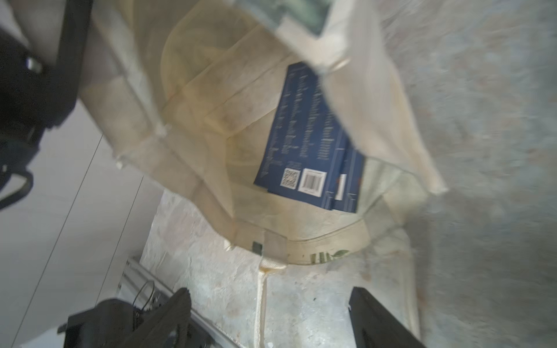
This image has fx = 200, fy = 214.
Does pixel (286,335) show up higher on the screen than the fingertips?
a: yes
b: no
b
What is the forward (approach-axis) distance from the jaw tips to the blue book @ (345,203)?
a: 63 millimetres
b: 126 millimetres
b
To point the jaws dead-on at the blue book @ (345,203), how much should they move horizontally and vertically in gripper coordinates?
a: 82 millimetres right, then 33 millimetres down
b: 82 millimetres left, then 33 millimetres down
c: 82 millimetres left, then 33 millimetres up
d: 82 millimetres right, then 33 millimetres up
a
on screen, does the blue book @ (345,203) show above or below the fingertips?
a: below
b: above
b
